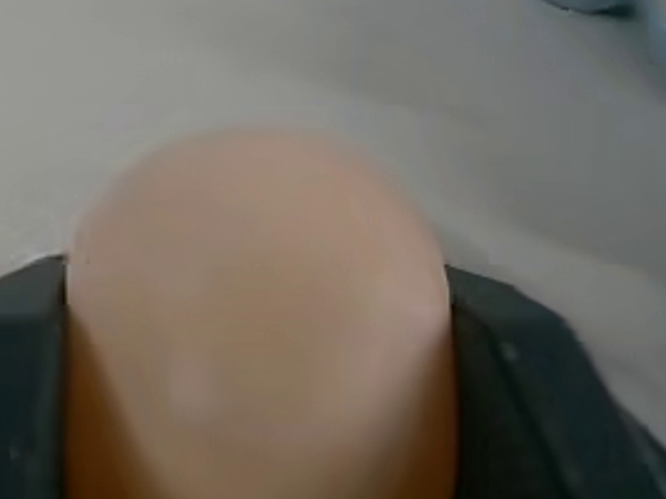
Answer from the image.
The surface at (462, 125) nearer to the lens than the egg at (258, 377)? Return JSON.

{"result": false}

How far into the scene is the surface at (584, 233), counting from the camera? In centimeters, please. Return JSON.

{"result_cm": 15.5}

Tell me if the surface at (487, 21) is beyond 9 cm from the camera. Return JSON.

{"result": true}

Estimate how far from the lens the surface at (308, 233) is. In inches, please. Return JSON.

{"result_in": 3.3}

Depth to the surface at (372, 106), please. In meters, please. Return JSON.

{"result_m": 0.171}

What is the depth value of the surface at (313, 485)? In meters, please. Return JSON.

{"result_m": 0.077}

